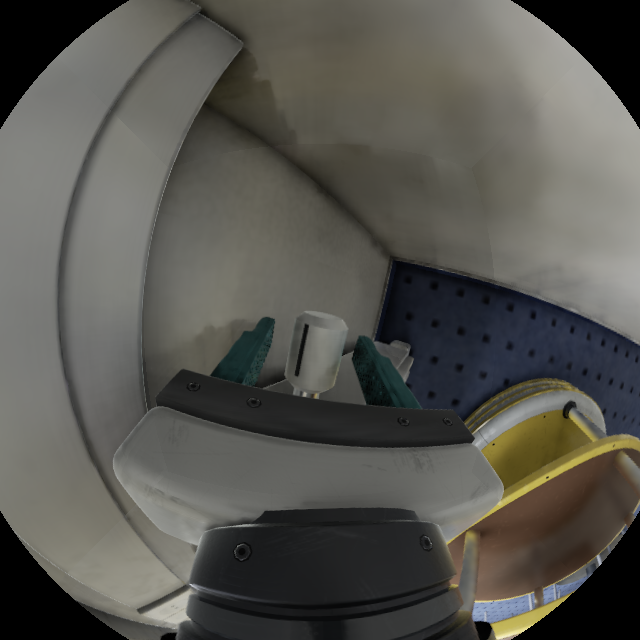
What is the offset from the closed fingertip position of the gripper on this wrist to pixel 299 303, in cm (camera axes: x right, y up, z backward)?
(-2.3, 3.9, -11.5)

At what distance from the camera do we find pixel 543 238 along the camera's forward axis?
0.17 m

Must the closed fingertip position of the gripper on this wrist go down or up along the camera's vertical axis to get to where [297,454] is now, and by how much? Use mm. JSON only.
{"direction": "down", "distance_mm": 16}

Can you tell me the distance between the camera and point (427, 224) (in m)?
0.30

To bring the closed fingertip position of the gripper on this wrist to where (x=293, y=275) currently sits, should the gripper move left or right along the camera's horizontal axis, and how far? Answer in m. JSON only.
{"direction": "left", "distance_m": 0.028}

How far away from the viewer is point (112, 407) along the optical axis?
62mm

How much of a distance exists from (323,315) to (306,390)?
2.32 inches

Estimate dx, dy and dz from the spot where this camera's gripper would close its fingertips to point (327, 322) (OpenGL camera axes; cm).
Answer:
(1.0, 1.5, 2.7)

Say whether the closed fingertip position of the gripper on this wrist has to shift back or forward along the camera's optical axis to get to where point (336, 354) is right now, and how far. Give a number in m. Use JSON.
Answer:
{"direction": "back", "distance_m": 0.022}

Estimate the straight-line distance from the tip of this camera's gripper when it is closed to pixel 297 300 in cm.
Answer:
12.0

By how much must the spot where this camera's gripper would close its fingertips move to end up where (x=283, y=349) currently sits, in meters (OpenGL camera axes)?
(-0.044, -0.023, -0.111)

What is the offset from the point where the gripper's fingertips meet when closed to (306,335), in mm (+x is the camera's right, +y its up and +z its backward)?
(-5, 6, 29)

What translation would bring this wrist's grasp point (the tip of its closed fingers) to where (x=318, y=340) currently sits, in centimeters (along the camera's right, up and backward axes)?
(0.3, 0.2, 2.9)

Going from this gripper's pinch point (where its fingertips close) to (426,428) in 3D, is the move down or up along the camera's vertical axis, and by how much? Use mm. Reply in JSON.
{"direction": "down", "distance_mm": 21}

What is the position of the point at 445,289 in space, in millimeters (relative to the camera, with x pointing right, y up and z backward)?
(387, 94, -614)

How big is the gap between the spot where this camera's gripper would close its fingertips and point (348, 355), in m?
0.21

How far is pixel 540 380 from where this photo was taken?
0.40 metres

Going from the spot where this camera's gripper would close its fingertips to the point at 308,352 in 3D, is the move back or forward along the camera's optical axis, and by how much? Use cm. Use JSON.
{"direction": "back", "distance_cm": 2.7}

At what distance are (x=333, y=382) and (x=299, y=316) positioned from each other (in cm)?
5.8

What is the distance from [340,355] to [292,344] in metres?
0.04
